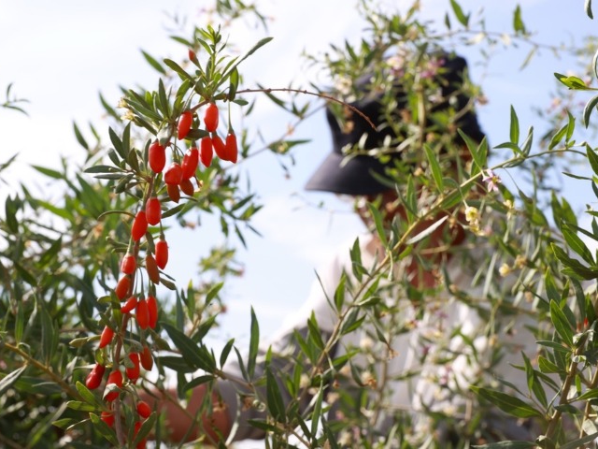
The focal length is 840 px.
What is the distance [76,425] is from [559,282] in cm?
72

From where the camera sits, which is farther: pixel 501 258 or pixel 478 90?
pixel 478 90

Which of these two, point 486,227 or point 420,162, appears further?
point 420,162

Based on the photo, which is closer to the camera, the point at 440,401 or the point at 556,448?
the point at 556,448

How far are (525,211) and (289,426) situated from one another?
45cm

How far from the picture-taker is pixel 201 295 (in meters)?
1.77

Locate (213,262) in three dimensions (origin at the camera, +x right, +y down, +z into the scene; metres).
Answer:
(-0.21, 0.09, 2.05)

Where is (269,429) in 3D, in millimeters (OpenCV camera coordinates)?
(-25, 177, 728)

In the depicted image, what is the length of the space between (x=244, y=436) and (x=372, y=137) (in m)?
0.88

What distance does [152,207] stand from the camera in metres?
0.57

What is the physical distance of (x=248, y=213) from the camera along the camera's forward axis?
1250 mm

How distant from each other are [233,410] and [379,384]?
739mm

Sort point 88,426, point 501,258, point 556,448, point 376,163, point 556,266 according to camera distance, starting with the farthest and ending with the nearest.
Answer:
1. point 376,163
2. point 501,258
3. point 88,426
4. point 556,266
5. point 556,448

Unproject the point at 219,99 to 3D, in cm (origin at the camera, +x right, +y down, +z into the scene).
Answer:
(-6, -9, 61)

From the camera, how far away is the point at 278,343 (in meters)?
2.23

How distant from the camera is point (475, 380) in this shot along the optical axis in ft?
5.48

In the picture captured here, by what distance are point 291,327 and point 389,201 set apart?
473 millimetres

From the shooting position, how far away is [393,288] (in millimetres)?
1456

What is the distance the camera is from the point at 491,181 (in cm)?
80

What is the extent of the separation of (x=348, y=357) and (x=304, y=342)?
49 millimetres

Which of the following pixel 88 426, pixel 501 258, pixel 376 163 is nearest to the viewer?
pixel 88 426

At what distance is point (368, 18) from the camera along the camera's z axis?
1.57m

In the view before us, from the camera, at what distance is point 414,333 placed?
7.16 feet
